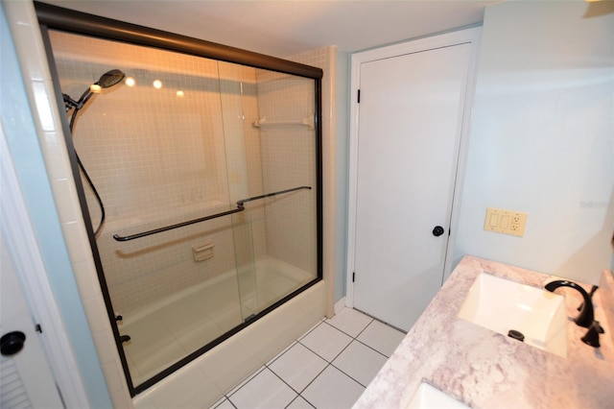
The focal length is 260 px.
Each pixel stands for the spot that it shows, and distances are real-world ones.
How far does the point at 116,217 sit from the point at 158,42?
1.33 m

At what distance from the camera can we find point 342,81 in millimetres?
2010

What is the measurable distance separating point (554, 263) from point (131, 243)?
104 inches

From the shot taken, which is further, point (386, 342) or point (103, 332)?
point (386, 342)

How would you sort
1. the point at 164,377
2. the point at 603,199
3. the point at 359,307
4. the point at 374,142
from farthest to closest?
the point at 359,307 > the point at 374,142 > the point at 164,377 > the point at 603,199

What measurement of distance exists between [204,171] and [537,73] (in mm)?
2289

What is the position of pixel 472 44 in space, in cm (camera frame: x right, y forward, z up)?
(94, 149, 90)

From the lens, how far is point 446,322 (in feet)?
3.34

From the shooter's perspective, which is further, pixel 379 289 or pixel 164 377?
pixel 379 289

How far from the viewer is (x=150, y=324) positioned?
6.39ft

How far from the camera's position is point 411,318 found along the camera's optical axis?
6.92 feet

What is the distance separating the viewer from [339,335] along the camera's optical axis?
85.3 inches

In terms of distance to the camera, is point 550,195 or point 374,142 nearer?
point 550,195

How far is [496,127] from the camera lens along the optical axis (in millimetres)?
1333

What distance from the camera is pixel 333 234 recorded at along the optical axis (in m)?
2.19

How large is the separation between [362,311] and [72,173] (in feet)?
7.44

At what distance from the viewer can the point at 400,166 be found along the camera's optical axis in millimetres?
1902

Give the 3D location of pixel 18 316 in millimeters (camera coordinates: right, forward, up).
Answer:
(-1025, 938, -397)

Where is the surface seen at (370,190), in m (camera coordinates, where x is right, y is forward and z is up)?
(0.51, 2.10, 0.11)

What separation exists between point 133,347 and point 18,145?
123cm

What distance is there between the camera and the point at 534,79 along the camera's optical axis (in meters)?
1.21

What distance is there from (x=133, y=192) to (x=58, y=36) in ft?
3.76

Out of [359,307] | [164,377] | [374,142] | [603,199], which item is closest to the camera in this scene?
[603,199]
